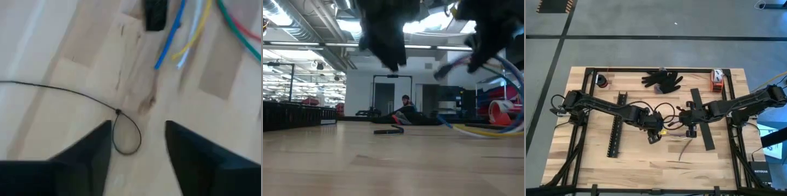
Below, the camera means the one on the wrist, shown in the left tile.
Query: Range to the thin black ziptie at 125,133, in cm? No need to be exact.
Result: 22 centimetres
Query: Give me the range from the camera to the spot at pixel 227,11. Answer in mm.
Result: 251 millimetres
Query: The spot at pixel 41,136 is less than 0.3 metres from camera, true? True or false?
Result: true
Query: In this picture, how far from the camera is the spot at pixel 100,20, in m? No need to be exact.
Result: 0.23 metres
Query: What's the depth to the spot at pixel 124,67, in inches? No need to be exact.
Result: 9 inches
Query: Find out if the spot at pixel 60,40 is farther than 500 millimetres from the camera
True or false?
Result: false
